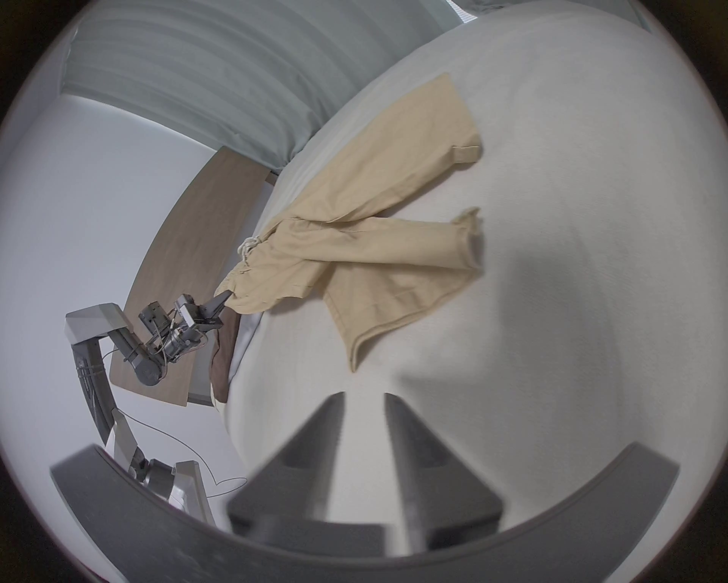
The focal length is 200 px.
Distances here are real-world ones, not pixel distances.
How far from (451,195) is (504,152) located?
0.194 feet

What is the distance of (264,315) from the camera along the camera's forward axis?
39.2cm

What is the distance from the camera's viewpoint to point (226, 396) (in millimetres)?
445

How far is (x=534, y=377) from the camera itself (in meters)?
0.073

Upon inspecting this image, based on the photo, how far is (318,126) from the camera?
0.920m

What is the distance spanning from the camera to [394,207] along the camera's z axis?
0.195 meters

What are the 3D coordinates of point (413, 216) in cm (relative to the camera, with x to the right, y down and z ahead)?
(4.5, -6.9, 17.0)

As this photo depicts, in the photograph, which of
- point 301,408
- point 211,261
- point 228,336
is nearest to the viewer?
point 301,408

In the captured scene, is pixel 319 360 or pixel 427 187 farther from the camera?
pixel 319 360

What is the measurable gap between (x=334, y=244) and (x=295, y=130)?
1.266 m

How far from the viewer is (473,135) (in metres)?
0.122

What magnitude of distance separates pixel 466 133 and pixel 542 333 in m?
0.160

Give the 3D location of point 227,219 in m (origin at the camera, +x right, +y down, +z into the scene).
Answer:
(-0.771, -0.407, 0.933)

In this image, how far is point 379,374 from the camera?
144 millimetres

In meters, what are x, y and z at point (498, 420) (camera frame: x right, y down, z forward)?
(0.069, 0.066, 0.078)

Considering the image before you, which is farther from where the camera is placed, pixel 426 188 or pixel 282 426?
pixel 282 426

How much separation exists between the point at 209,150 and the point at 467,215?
1684 mm

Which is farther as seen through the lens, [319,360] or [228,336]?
[228,336]

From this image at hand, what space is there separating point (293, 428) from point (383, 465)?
136 millimetres

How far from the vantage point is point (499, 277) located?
10.3 cm

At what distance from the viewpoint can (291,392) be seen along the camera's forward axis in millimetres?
224

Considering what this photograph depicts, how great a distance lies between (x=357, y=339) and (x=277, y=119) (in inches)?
53.83

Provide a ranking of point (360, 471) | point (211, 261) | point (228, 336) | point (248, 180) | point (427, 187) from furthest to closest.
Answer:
point (248, 180), point (211, 261), point (228, 336), point (427, 187), point (360, 471)
